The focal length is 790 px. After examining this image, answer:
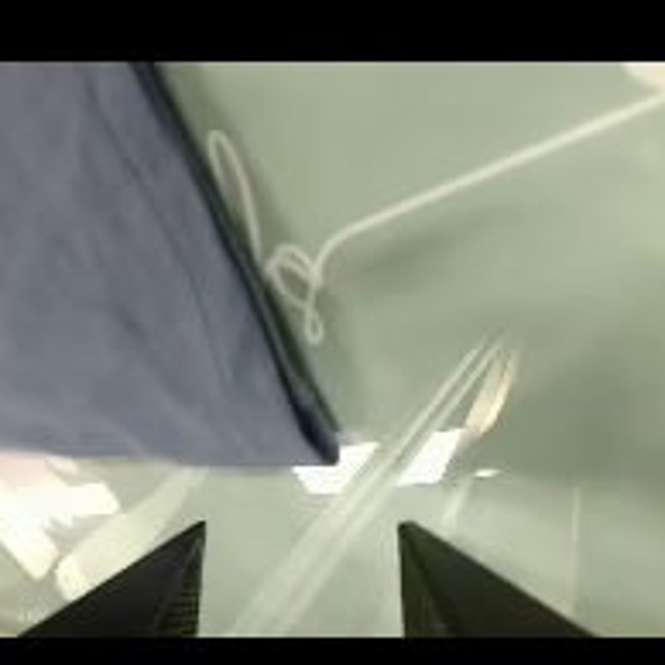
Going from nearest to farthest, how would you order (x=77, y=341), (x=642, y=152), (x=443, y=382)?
(x=642, y=152), (x=443, y=382), (x=77, y=341)

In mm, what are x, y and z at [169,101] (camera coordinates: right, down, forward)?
(-33, -46, 160)

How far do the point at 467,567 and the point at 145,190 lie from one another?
0.108 meters

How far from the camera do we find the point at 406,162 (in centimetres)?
14.0

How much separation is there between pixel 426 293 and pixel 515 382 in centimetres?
2.4

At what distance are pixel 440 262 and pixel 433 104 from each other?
29mm

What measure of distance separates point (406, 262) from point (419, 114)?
0.094 feet

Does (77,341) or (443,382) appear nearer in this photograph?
(443,382)

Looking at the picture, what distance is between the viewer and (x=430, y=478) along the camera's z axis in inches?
7.14

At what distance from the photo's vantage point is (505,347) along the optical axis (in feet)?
0.492

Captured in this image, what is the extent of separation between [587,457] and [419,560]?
4.3 centimetres

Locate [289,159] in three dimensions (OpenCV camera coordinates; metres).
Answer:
(-0.008, -0.033, 0.152)

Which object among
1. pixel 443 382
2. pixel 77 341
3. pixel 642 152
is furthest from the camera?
pixel 77 341

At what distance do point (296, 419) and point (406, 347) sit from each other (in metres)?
0.043

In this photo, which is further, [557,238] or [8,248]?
[8,248]

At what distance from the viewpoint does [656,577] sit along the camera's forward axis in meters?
0.162

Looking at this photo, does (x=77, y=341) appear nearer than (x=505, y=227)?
No

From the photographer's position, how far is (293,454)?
204 mm

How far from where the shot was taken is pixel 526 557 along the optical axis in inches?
7.08

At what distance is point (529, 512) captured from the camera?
171 millimetres

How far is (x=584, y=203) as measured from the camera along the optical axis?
12.6 centimetres

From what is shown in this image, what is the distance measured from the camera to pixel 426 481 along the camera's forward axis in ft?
0.600

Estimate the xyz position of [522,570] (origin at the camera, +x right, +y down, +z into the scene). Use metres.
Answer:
(0.045, 0.056, 0.183)
